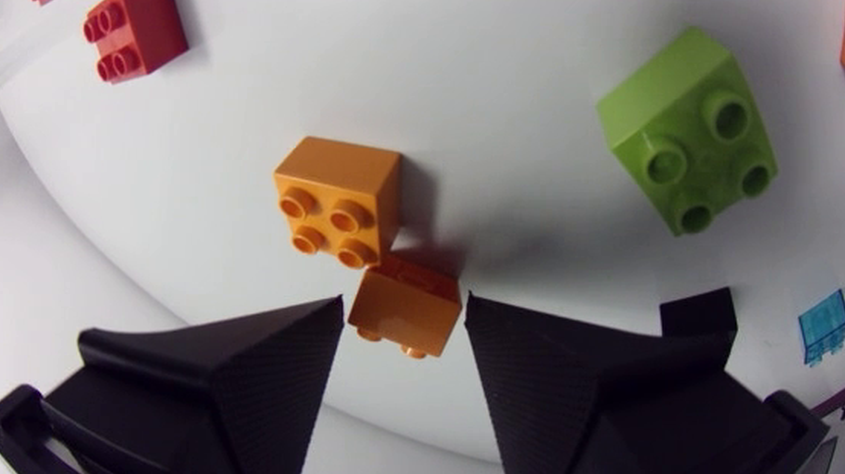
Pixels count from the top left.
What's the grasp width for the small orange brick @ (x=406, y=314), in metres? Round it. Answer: Around 0.04 metres, I'd say.
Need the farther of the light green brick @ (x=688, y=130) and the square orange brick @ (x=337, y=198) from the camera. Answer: I think the square orange brick.
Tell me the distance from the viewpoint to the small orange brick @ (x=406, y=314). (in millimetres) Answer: Maybe 123 millimetres.
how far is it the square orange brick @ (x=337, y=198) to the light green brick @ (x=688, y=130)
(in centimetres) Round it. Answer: 8 centimetres
